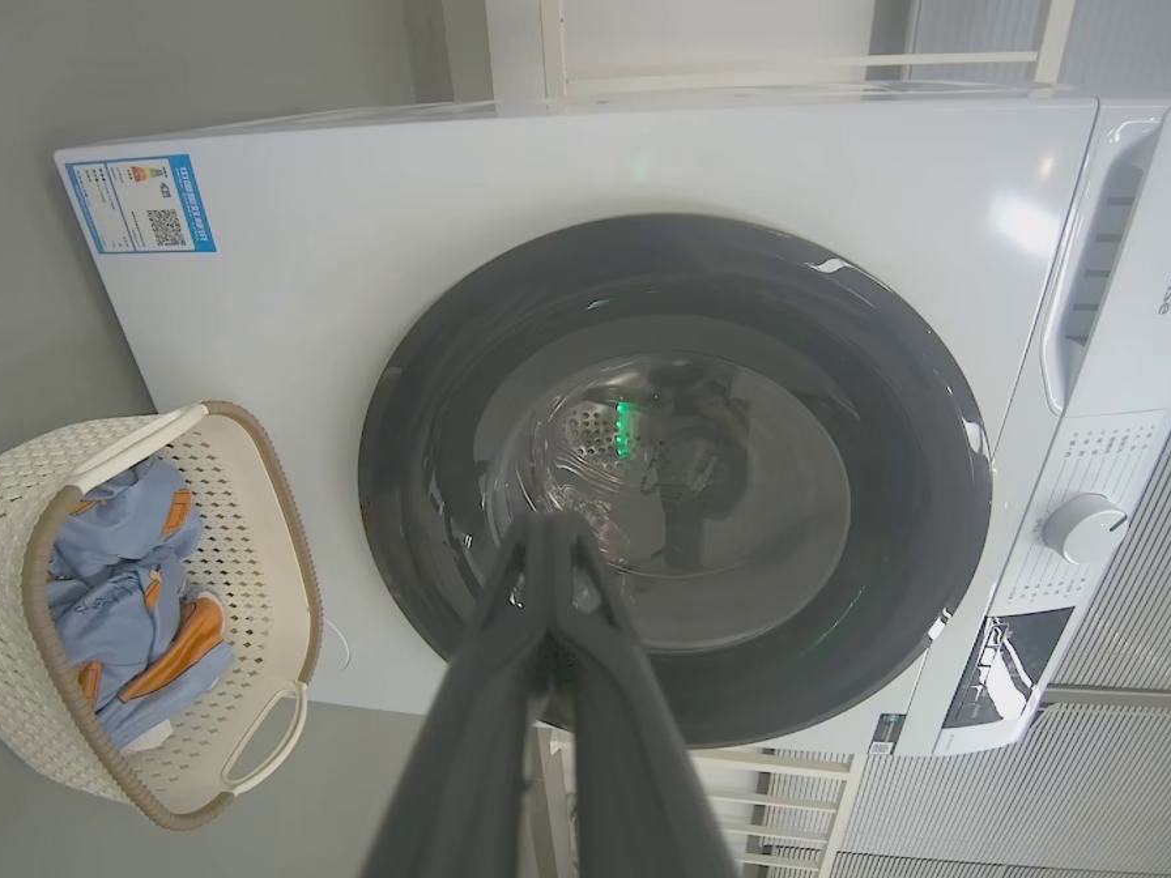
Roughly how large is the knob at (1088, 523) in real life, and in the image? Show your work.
Physical size ≈ 5.1 cm
Edge pixels: (1063, 556), (1108, 499)
Apparent size = √((1108 - 1063)² + (556 - 499)²) = 73 px
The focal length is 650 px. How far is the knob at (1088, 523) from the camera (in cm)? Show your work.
Depth = focal length · physical size / apparent size = 650 · 5.1 / 73 = 45.4 cm
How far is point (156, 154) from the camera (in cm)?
43.2
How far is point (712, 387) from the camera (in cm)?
47.1
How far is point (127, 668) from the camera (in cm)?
45.9
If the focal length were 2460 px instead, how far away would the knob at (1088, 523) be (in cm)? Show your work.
Depth = focal length · physical size / apparent size = 2460 · 5.1 / 73 = 171.9 cm
